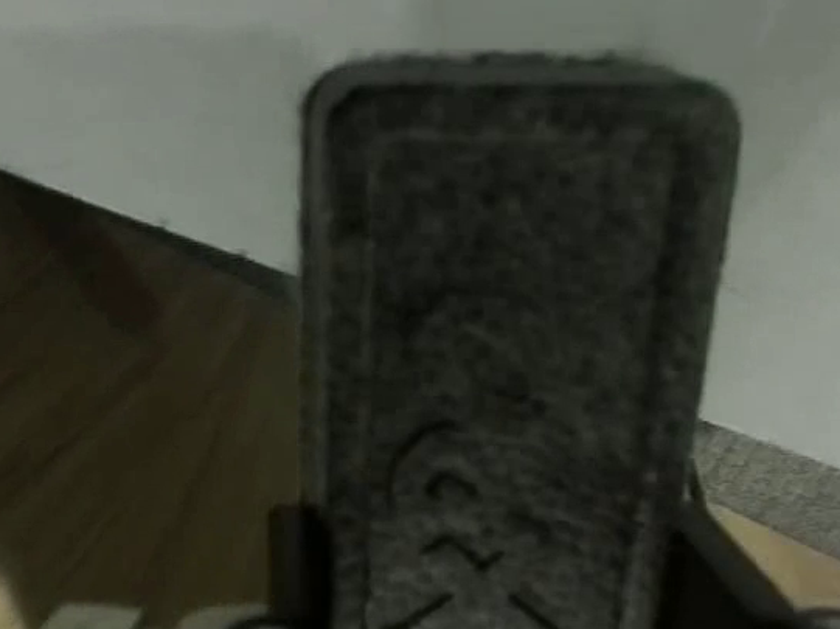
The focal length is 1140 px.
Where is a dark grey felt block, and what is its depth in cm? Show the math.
Pixel: (514, 255)
Opposite edges: (301, 416), (689, 452)
Span in pixels = √((689 − 301)² + (452 − 416)²) = 390 px
Physical span ≈ 5.3 cm
Distance = focal length × physical span ÷ span in pixels = 1140 × 5.3 ÷ 390 = 15.5 cm
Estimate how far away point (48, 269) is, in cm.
99.3
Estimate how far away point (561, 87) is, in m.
0.140
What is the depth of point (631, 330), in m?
0.147
